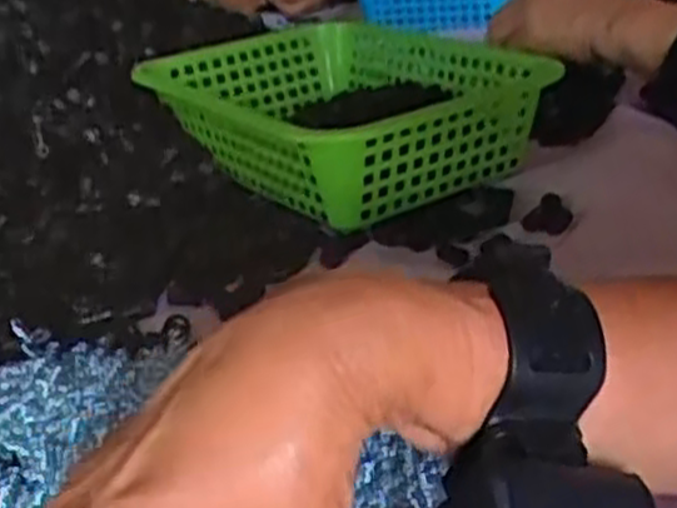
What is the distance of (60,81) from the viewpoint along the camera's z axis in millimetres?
691

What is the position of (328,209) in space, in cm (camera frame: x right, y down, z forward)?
(-0.6, -2.8, 59.5)

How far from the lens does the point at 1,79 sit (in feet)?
2.166

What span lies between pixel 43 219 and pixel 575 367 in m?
0.412

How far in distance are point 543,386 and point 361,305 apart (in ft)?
0.215

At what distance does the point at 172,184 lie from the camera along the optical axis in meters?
0.655

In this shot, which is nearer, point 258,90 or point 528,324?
point 528,324

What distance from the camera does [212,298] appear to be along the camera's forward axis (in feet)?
1.806

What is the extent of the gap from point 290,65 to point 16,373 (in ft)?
1.417

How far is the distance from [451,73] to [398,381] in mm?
498

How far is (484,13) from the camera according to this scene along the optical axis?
104.5cm

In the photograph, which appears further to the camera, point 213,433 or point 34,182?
point 34,182

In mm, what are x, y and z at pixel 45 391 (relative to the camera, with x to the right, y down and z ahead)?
(-125, 58, 404)

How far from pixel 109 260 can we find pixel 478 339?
0.354 metres

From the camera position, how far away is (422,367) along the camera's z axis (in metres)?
0.252

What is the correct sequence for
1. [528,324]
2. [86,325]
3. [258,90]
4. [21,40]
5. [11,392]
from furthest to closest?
[258,90], [21,40], [86,325], [11,392], [528,324]

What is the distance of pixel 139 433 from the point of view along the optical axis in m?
0.251

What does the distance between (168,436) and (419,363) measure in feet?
0.224

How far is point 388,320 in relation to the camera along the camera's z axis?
25.2 cm

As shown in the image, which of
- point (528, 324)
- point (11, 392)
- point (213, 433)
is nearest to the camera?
point (213, 433)

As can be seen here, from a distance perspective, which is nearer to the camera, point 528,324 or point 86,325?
point 528,324

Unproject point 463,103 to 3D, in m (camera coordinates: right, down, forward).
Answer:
(0.078, -0.094, 0.589)

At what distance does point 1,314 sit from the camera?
48.6 cm
